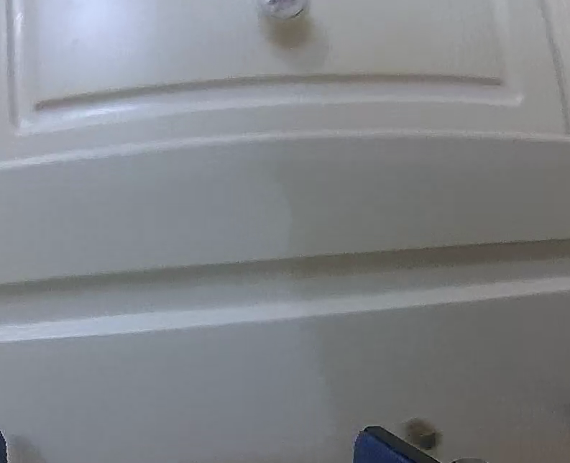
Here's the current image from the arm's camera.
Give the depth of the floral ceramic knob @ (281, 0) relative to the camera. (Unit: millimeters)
Roughly 280 mm
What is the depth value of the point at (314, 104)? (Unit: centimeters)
Roughly 30.4 cm
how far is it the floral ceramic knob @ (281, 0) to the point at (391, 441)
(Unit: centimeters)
Roughly 23.8 cm
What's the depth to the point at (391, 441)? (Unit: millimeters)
Roughly 125 mm
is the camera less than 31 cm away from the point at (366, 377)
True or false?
True
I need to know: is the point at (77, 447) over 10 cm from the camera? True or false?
True
